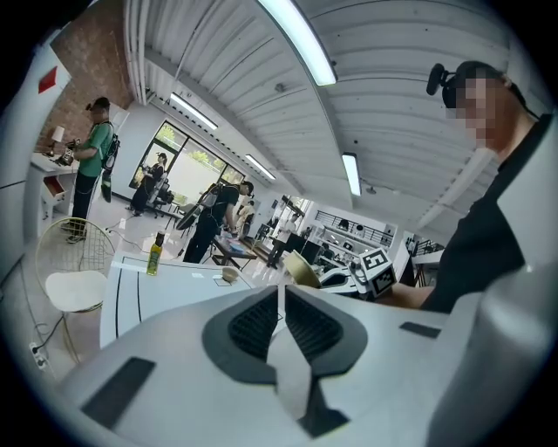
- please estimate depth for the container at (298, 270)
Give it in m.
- About 0.294 m
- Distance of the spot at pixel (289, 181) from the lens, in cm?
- About 398.0 cm
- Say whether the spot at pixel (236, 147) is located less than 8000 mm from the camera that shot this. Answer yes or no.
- Yes
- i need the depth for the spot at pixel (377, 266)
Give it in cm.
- About 23.5 cm
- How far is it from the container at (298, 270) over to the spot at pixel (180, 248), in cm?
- About 285.2 cm
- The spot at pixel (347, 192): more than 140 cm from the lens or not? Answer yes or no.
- Yes
